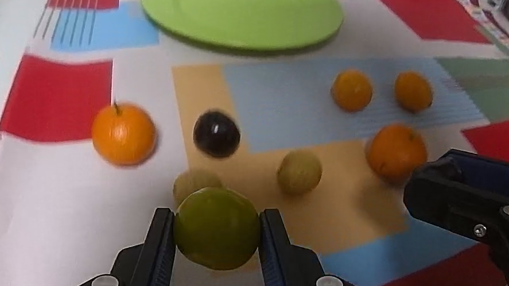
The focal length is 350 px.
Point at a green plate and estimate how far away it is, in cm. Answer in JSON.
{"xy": [212, 2], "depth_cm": 37.3}
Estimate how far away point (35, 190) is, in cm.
19.4
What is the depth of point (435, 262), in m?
0.17
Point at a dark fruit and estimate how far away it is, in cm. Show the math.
Position in the image: (215, 129)
Endpoints: (196, 124), (238, 145)
Span in pixels = √((238 − 196)² + (145 − 124)²) = 47 px
Actual span ≈ 2.9 cm
Depth = focal length × actual span / span in pixels = 350 × 2.9 / 47 = 21.6 cm
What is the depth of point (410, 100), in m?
0.26
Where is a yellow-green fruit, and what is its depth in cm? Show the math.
Position in the image: (215, 230)
Endpoints: (203, 265), (232, 191)
Span in pixels = √((232 − 203)² + (265 − 191)²) = 79 px
Actual span ≈ 2.6 cm
Depth = focal length × actual span / span in pixels = 350 × 2.6 / 79 = 11.5 cm
